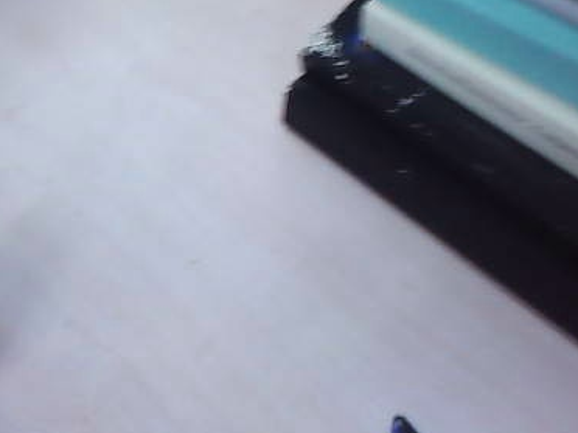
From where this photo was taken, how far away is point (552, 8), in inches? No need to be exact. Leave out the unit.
11

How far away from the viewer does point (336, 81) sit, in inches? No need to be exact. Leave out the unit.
13

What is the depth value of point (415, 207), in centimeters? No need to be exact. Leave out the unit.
33

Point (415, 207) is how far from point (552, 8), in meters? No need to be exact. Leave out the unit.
0.11

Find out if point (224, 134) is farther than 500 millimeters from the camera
no

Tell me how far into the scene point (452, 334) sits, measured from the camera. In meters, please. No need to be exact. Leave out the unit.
0.32

